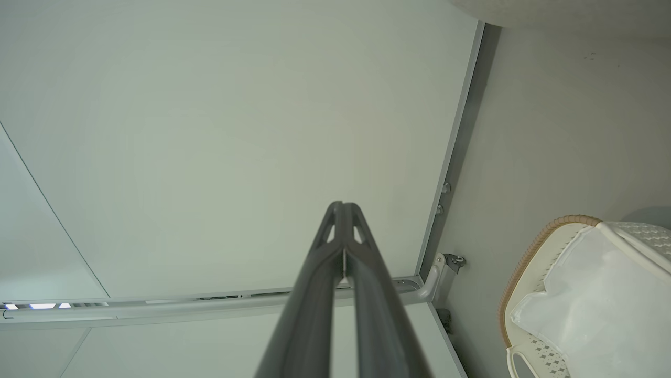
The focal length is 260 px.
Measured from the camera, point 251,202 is 780 millimeters away.
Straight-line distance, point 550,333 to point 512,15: 501 millimeters.
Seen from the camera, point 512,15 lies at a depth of 277 millimeters.
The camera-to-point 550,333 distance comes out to 428 millimeters.
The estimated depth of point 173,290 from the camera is 938 millimeters.
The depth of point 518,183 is 592 millimeters.
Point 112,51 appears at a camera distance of 552 millimeters.
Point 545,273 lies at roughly 408 millimeters from the camera.
